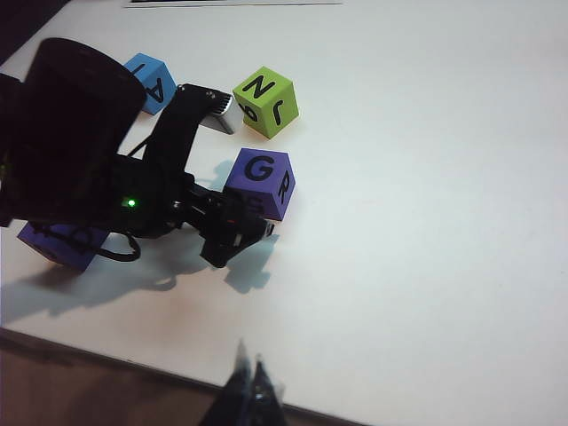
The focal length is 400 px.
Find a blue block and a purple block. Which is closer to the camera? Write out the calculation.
Blue block: pixel (153, 73), depth ≈ 51.1 cm
Purple block: pixel (261, 177), depth ≈ 38.9 cm
Comparison: 38.9 < 51.1
Answer: purple block
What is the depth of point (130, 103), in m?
0.229
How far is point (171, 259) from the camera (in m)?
0.415
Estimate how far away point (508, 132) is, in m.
0.428
